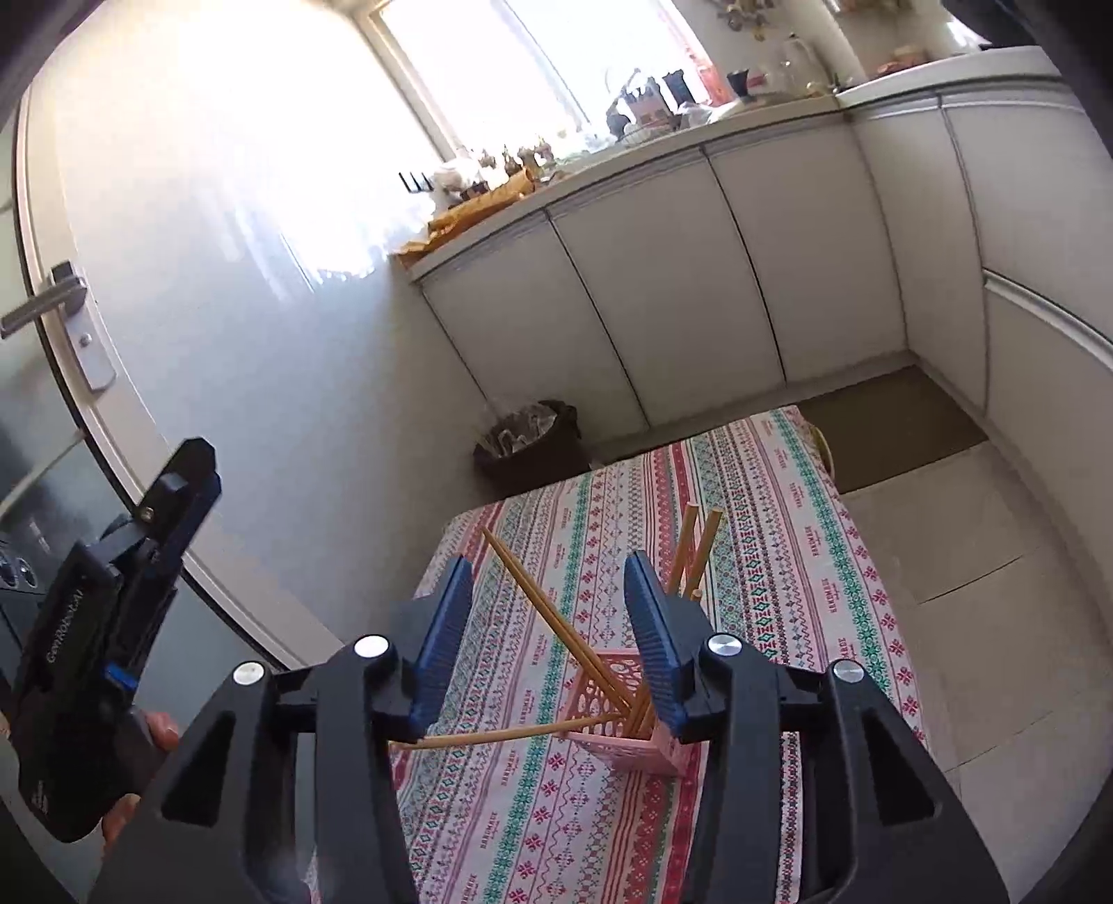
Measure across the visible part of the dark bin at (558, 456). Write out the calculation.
Physical span ~ 26.3 cm
Opposite edges: (475, 464), (579, 431)
Apparent span = sqrt((579 - 475)**2 + (464 - 431)**2) = 109 px
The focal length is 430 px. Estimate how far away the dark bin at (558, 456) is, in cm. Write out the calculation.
Distance = focal length * physical span / apparent span = 430 * 26.3 / 109 = 103.8 cm
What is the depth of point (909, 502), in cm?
61.8
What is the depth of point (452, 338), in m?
1.108
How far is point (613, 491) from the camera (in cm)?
60.2
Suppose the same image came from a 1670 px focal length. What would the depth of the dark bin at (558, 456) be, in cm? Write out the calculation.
Distance = focal length * physical span / apparent span = 1670 * 26.3 / 109 = 402.9 cm
